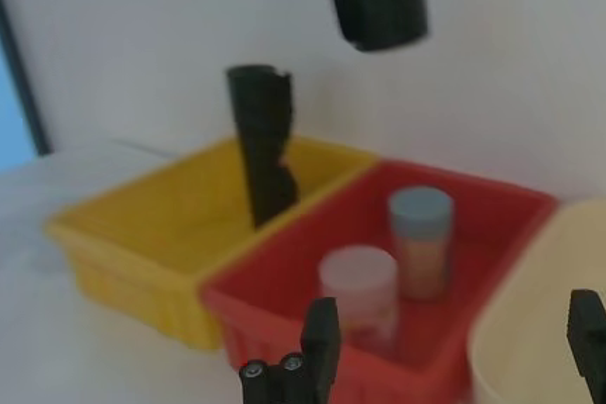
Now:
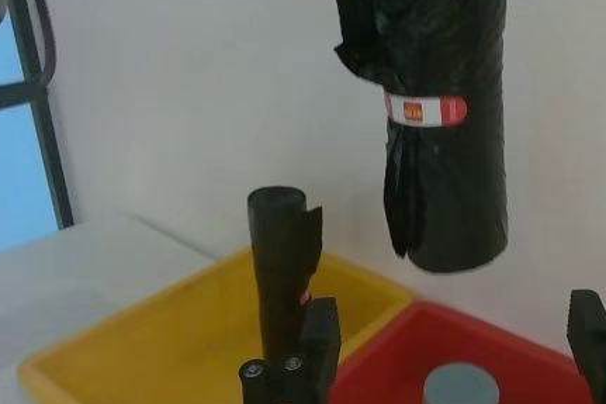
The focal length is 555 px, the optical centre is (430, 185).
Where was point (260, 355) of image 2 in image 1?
[246, 225]
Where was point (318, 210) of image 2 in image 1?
[287, 77]
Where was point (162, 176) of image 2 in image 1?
[136, 97]
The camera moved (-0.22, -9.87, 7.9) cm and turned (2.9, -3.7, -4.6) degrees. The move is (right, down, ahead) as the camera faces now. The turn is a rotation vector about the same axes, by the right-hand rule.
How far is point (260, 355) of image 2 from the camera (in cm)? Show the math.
Same point in image 1: (246, 225)
Lens distortion: small
Without the rotation = (246, 225) rotated by (-2.9, 3.7, 4.6) degrees = (281, 239)
Disparity in y = 239 − 355 = -116 px
Pixels from centre = 239 − 185 = 54 px
Depth = (focal length × move down − pixels from centre × move ahead) / disparity = (555 × (-9.87) − 54 × 7.9) / (-116) = (-5477.85 − 426.6) / (-116) = -5904.45 / (-116) = 50.9 cm
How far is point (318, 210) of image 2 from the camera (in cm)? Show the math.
Same point in image 1: (287, 77)
Lens distortion: small
Without the rotation = (287, 77) rotated by (-2.9, 3.7, 4.6) degrees = (333, 98)
Disparity in y = 98 − 210 = -112 px
Pixels from centre = 98 − 185 = -87 px
Depth = (focal length × move down − pixels from centre × move ahead) / disparity = (555 × (-9.87) − (-87) × 7.9) / (-112) = (-5477.85 − (-687.3)) / (-112) = -4790.55 / (-112) = 42.8 cm
